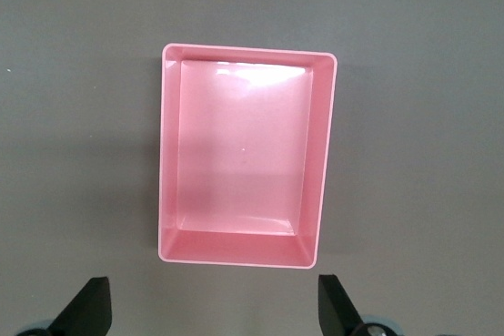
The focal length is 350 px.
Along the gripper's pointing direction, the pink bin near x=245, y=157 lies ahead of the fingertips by 445 millimetres.
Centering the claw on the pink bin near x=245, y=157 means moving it 28 millimetres right and 2 millimetres up.
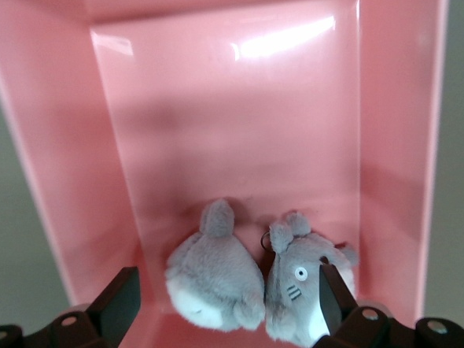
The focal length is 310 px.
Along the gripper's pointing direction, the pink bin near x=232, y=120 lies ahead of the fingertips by 111 millimetres.
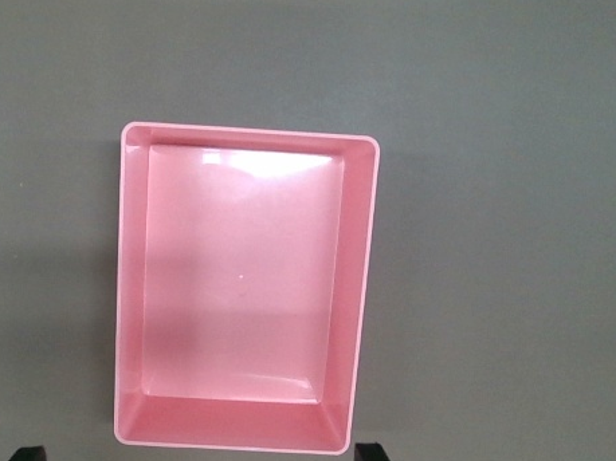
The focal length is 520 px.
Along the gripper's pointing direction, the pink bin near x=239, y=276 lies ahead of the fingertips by 439 millimetres.
